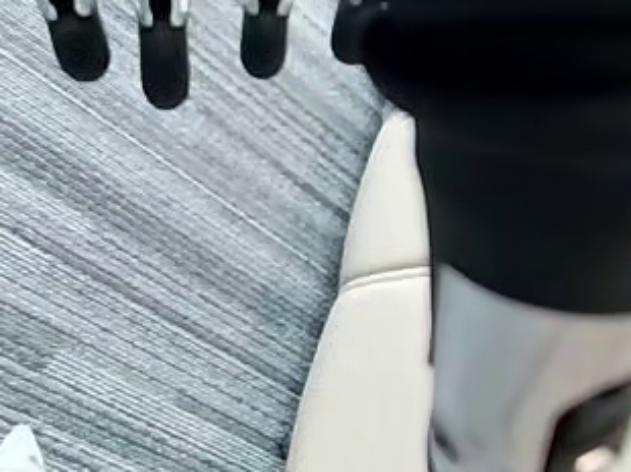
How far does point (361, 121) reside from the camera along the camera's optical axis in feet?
2.239

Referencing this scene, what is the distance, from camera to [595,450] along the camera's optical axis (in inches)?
3.60

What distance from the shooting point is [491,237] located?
2.83 inches

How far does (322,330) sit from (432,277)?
19.25 inches

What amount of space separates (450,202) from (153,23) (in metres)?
0.118

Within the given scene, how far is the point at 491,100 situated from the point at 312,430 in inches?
18.52

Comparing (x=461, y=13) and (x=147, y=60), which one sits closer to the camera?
(x=461, y=13)

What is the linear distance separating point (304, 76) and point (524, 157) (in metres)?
0.598

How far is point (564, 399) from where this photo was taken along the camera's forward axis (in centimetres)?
8.3

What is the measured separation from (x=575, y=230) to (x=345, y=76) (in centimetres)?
64.4

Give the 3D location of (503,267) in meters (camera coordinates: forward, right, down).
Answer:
(0.073, 0.020, 0.003)

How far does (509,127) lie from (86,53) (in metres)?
0.130

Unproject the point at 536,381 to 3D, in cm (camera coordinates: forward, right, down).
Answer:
(8.1, 2.6, 1.7)

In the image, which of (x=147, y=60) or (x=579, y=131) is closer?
(x=579, y=131)

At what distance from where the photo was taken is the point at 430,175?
76mm

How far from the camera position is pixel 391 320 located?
510 millimetres

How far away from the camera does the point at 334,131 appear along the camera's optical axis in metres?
0.649

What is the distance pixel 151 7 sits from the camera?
15.8 centimetres

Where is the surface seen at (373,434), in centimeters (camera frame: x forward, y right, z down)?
(46.4, 3.9, 14.0)

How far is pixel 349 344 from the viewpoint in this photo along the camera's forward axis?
0.526 m
